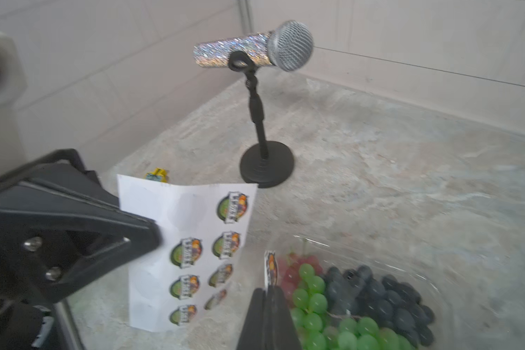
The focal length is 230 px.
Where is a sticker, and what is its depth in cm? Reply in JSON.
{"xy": [231, 208], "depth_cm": 14.5}
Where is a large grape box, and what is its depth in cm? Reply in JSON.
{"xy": [341, 256], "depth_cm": 35.0}
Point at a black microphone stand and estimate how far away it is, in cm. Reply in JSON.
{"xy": [266, 161], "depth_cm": 47.6}
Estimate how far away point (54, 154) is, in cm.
17.2
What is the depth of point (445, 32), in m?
0.446
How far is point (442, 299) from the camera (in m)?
0.297
